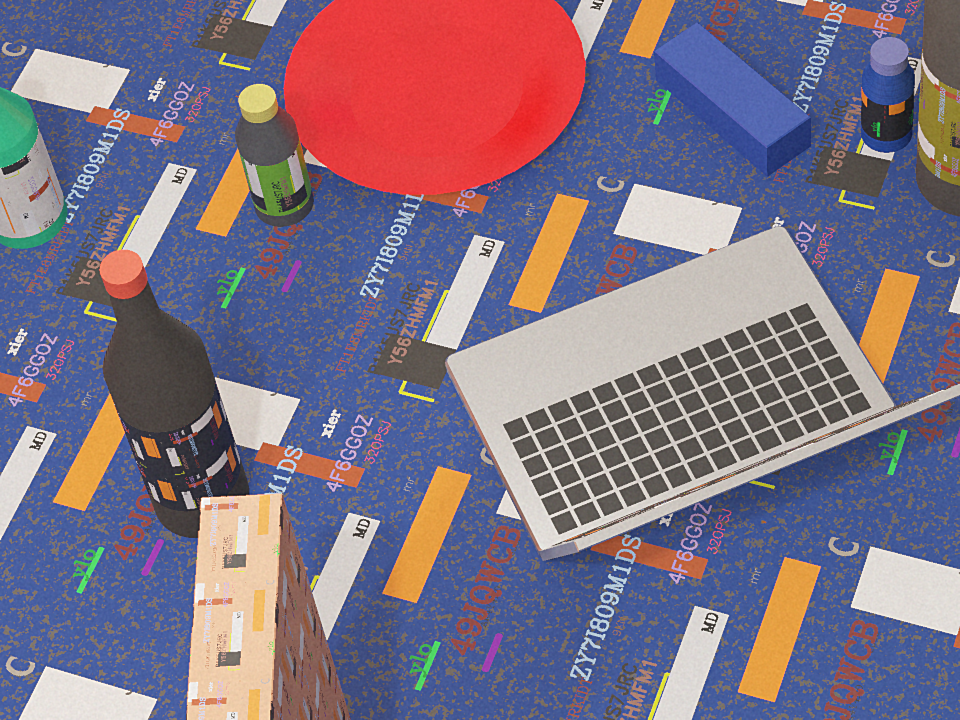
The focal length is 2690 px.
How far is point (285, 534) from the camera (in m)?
1.72
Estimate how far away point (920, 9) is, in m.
2.32
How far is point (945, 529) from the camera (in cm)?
202.4
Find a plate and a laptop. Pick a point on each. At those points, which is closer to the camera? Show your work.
Plate: at (433, 89), depth ≈ 231.7 cm
Laptop: at (671, 392), depth ≈ 210.5 cm
Comparison: 210.5 < 231.7
Answer: laptop
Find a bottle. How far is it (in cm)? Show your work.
Position in the image: (887, 97)
Edges: (862, 93), (913, 96)
Apparent size = √((913 − 862)² + (96 − 93)²) = 51 px
Real size ≈ 4.1 cm
Depth = focal length × real size / apparent size = 2690 × 4.1 / 51 = 216.3 cm
